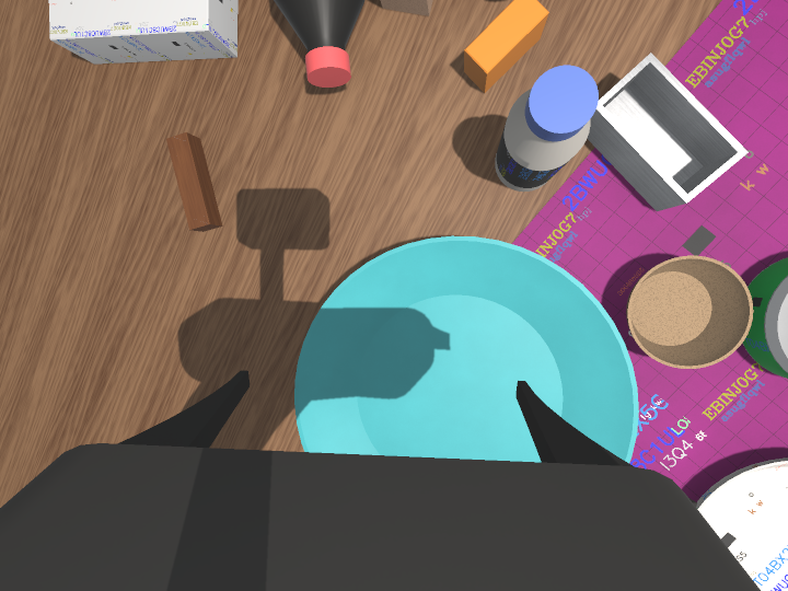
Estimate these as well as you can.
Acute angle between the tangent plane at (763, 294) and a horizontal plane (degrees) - 90 deg
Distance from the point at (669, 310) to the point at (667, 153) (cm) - 11 cm
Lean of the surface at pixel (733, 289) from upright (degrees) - 17 deg
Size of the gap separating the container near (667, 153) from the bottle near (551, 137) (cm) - 2 cm
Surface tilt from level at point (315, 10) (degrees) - 29 deg
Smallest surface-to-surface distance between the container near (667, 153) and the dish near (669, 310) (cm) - 3 cm
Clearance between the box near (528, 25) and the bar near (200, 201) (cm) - 22 cm
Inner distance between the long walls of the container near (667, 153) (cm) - 4 cm
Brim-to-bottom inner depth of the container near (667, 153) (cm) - 4 cm
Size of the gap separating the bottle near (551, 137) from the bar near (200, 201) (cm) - 22 cm
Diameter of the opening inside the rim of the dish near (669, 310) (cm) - 7 cm
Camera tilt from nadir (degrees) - 10 deg
